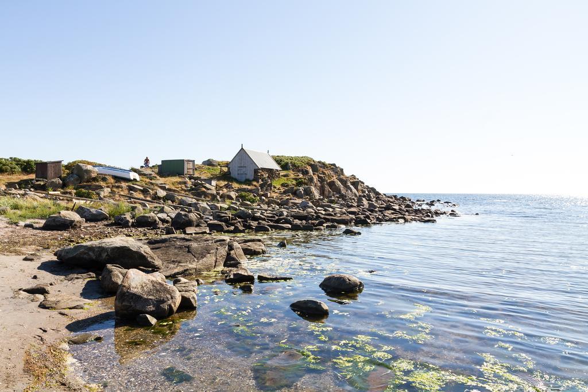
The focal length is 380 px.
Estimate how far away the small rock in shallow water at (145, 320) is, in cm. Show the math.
Edge pixels: (136, 320), (157, 320)
Physical span ≈ 41.9 cm
Span in the image = 157 - 136 = 21 px
Distance = focal length · physical span / span in the image = 380 · 41.9 / 21 = 758.2 cm
